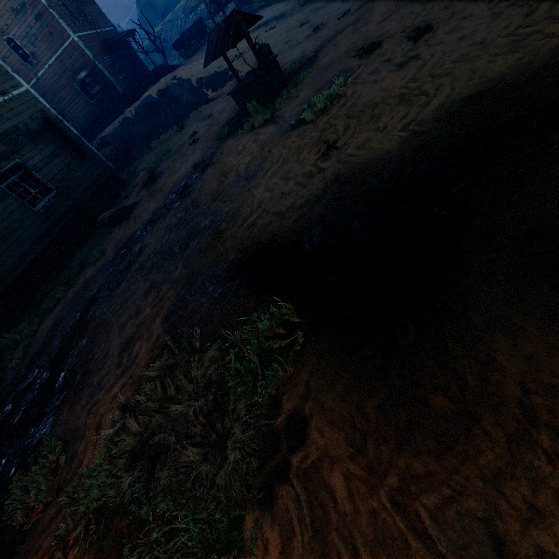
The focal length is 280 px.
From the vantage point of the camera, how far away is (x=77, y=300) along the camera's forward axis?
7453 millimetres

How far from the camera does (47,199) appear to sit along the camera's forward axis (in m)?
11.1

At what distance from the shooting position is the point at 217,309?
366 centimetres

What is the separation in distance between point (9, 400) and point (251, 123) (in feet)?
30.0

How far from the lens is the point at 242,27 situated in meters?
8.24

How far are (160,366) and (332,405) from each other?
197 cm

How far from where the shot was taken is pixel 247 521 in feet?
6.52

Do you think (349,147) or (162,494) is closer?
(162,494)

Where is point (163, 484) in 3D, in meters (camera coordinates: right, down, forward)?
(-0.95, 1.69, 2.30)

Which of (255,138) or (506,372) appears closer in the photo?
(506,372)

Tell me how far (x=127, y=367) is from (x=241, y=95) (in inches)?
366

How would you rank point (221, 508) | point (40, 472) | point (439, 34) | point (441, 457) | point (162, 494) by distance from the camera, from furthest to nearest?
1. point (439, 34)
2. point (40, 472)
3. point (162, 494)
4. point (221, 508)
5. point (441, 457)

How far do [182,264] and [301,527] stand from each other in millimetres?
4309

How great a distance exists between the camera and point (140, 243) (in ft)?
24.6

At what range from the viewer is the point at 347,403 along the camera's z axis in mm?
2098

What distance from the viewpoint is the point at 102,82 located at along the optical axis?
21.6 meters

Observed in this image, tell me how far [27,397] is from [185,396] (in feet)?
15.9

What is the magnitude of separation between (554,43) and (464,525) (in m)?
5.03

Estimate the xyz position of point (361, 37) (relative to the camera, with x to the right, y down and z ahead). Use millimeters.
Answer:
(2238, -6619, 7660)

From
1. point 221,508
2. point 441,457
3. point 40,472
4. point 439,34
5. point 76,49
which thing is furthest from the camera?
point 76,49

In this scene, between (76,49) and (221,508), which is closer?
(221,508)

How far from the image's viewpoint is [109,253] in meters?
8.49

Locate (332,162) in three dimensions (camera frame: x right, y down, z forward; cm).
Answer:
(83, -184, 439)
